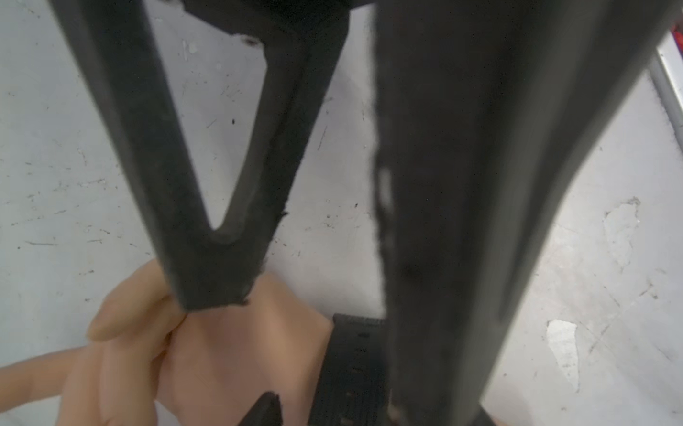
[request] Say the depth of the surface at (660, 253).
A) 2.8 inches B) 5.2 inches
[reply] B) 5.2 inches
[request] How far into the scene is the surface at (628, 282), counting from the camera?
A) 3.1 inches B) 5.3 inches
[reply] B) 5.3 inches
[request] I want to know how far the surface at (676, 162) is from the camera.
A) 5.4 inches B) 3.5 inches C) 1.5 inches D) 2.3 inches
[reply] A) 5.4 inches
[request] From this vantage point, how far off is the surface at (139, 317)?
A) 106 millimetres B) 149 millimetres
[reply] A) 106 millimetres
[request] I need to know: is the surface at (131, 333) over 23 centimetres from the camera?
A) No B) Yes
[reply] A) No
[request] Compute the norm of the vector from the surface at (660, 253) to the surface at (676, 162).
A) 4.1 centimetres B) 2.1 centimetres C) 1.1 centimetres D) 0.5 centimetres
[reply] A) 4.1 centimetres
